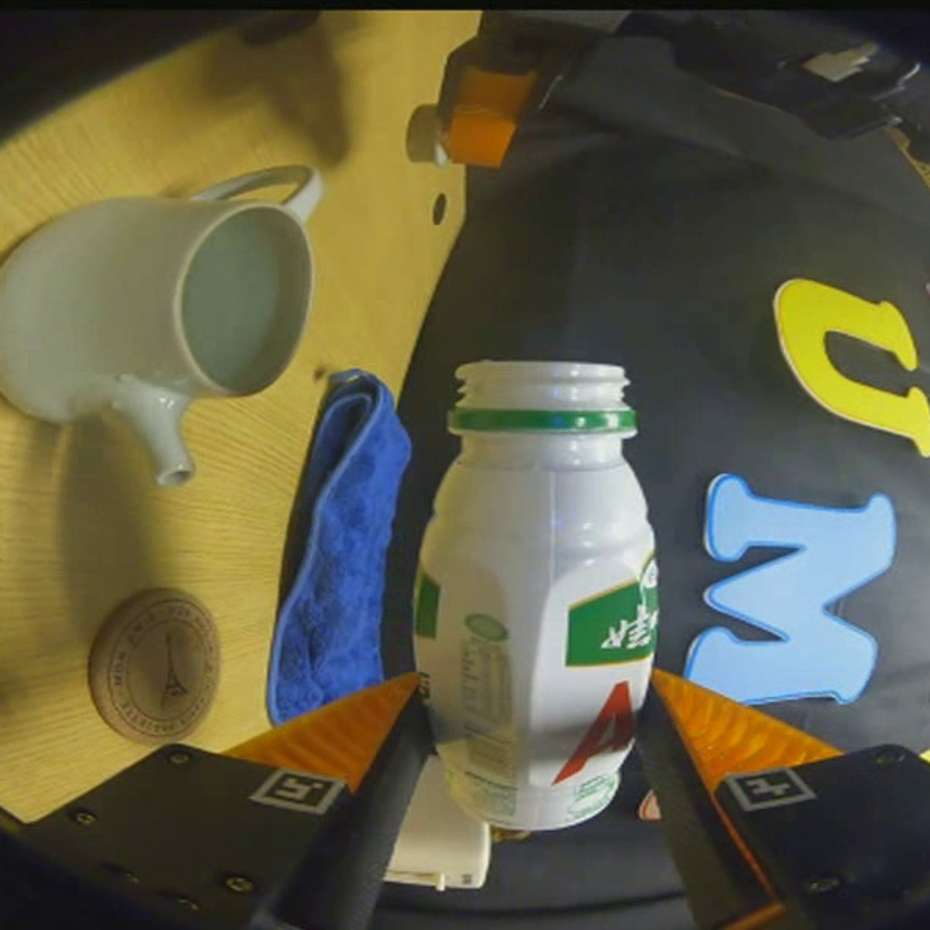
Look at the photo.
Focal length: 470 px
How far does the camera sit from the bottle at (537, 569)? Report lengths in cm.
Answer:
Roughly 9 centimetres
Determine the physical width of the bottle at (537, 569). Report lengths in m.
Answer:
Roughly 0.06 metres
